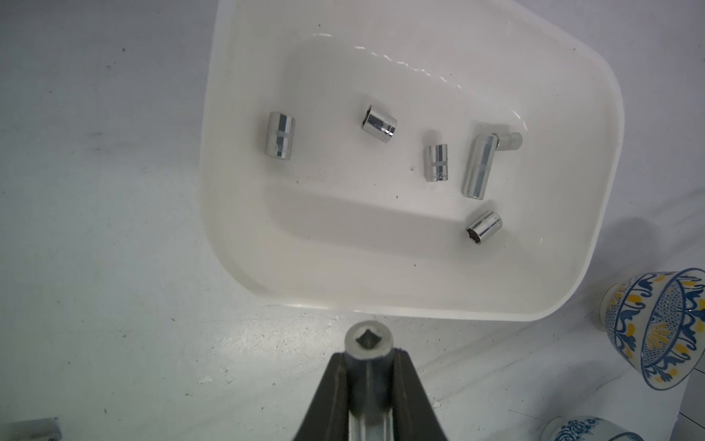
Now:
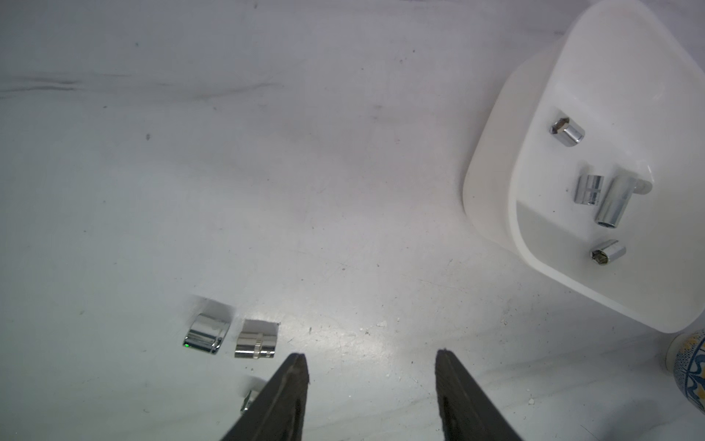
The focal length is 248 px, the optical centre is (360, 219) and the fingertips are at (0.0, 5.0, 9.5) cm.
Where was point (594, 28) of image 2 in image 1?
out of view
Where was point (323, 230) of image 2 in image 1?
[75, 301]
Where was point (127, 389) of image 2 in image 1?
out of view
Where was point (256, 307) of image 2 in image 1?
[16, 408]
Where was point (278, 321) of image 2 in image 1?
[54, 415]
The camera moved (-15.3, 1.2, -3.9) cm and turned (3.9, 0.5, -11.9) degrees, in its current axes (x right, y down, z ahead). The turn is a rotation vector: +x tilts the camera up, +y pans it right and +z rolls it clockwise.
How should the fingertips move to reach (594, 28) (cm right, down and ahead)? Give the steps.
Match in image 1: out of view, so can't triangulate
Depth ≈ 15.9 cm
Right of the camera ≈ 15.1 cm
Down from the camera ≈ -11.6 cm
Offset = (right, down, depth) − fingertips = (15.1, -11.6, 15.9) − (0.0, 5.0, 9.5) = (15.1, -16.6, 6.4) cm
Would the fingertips close on that exact spot? no
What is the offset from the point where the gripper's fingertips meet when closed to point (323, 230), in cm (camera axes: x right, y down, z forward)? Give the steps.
Match in image 1: (75, 301)
Lens distortion: small
Without the rotation = (75, 301) rotated by (-3.9, -0.5, 11.9) degrees = (52, 258)
Disparity in x = 52 − 323 = -271 px
Pixels from centre = 52 − 360 = -308 px
Depth = (focal length × move right − pixels from centre × move ahead) / disparity = (248 × (-15.3) − (-308) × (-3.9)) / (-271) = (-3794.4 − 1201.2) / (-271) = -4995.6 / (-271) = 18.4 cm
Right of the camera = (x − centre x) × depth / focal length = (323 − 360) × 18.4 / 248 = -2.7 cm
Down from the camera = (y − centre y) × depth / focal length = (230 − 219) × 18.4 / 248 = 0.8 cm
Offset = (right, down, depth) − fingertips = (-2.7, 0.8, 18.4) − (0.0, 5.0, 9.5) = (-2.7, -4.2, 8.9) cm
Would the fingertips close on that exact spot? no
